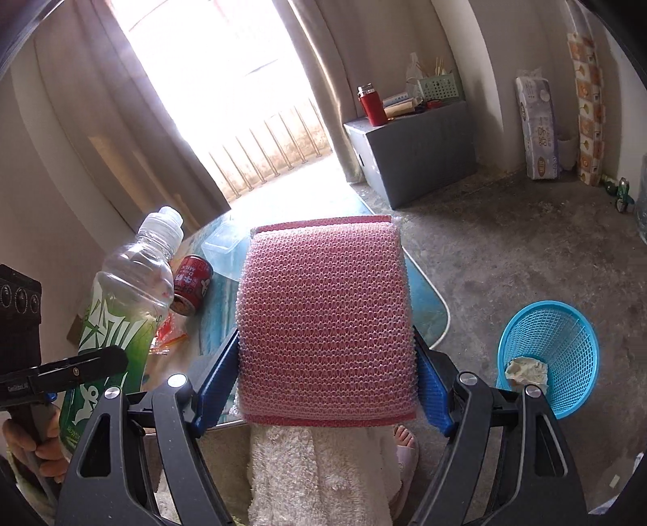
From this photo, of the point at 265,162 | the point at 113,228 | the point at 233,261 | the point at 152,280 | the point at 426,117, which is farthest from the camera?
the point at 265,162

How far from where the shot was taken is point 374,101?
0.838 m

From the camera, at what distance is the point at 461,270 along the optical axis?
0.759 metres

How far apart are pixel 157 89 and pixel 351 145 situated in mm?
1077

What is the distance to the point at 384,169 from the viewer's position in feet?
3.303

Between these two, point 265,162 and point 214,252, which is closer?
point 214,252

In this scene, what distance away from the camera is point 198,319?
0.376 metres

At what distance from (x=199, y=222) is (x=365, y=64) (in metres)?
1.225

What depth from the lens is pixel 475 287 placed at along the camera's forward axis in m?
0.690

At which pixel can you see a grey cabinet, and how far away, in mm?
(415, 153), 964 mm

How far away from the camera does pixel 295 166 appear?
2.252 meters

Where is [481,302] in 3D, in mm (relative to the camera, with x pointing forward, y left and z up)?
(648, -495, -106)

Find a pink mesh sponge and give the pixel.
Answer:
(325, 319)

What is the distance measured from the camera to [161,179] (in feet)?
3.449

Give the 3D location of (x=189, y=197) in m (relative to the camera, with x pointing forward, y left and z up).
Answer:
(1.155, 0.699, 0.377)

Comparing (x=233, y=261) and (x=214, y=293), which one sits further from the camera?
(x=233, y=261)

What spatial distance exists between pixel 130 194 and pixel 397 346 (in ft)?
5.144

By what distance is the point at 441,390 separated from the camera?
2.73 inches

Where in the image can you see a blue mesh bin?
(554,356)

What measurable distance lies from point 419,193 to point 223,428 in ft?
3.902
